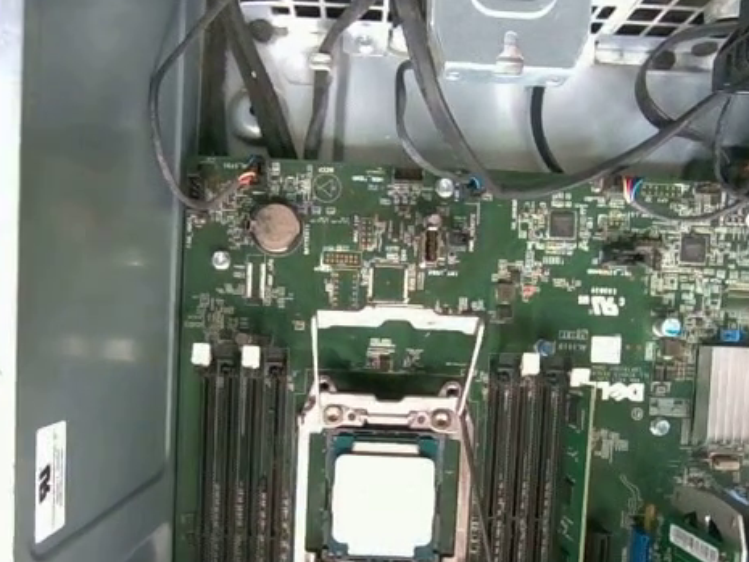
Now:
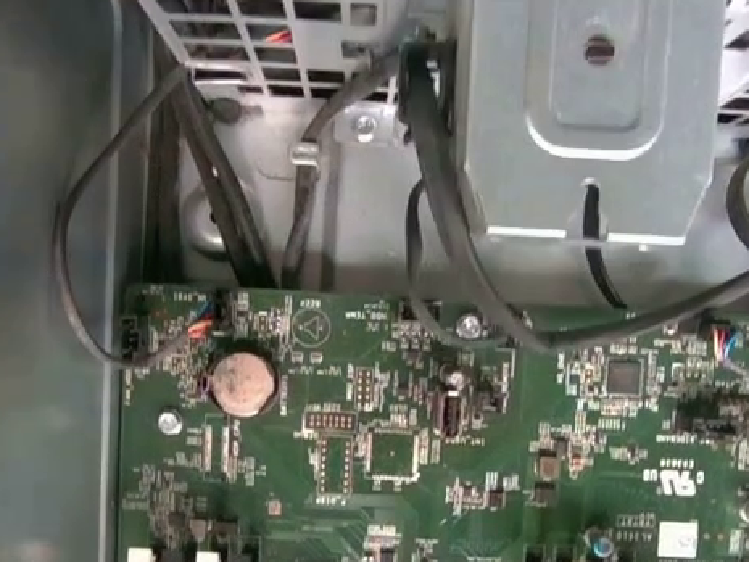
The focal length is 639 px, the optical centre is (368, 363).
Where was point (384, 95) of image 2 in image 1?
[380, 13]
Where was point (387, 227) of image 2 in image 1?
[383, 118]
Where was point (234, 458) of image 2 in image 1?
[269, 287]
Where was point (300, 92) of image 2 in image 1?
[318, 12]
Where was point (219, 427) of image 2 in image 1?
[258, 264]
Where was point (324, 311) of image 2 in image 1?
[336, 175]
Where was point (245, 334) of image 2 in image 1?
[277, 193]
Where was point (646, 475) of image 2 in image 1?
[580, 300]
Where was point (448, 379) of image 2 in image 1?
[429, 220]
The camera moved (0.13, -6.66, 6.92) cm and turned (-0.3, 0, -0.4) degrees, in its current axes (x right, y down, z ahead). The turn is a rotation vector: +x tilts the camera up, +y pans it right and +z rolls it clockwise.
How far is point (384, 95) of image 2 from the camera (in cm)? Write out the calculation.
Same point in image 1: (380, 13)
Lens distortion: small
Without the rotation = (380, 13) rotated by (0.3, 0, 0.4) degrees = (382, 9)
Disparity in y = 9 - 95 = -86 px
Pixels from centre = 9 - 363 = -354 px
Depth = (focal length · move down - pixels from centre · move ahead) / disparity = (639 · (-6.66) - (-354) · 6.92) / (-86) = (-4255.74 - (-2449.68)) / (-86) = -1806.06 / (-86) = 21.0 cm
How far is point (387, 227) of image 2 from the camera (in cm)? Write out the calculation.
Same point in image 1: (383, 118)
Lens distortion: small
Without the rotation = (383, 118) rotated by (0.3, 0, 0.4) degrees = (385, 114)
Disparity in y = 114 - 227 = -113 px
Pixels from centre = 114 - 363 = -249 px
Depth = (focal length · move down - pixels from centre · move ahead) / disparity = (639 · (-6.66) - (-249) · 6.92) / (-113) = (-4255.74 - (-1723.08)) / (-113) = -2532.66 / (-113) = 22.4 cm
